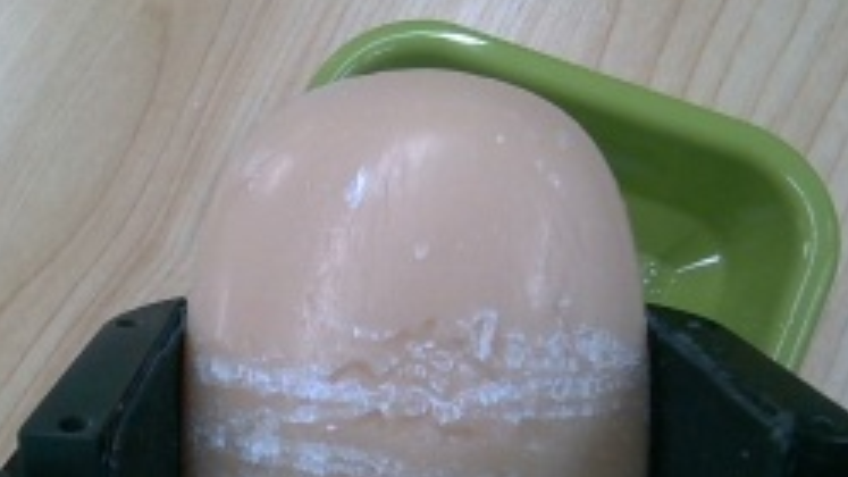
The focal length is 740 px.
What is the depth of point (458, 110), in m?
0.08
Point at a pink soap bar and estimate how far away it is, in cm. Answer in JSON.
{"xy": [420, 396], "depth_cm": 7.2}
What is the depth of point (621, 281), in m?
0.08
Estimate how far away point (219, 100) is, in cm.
17.1
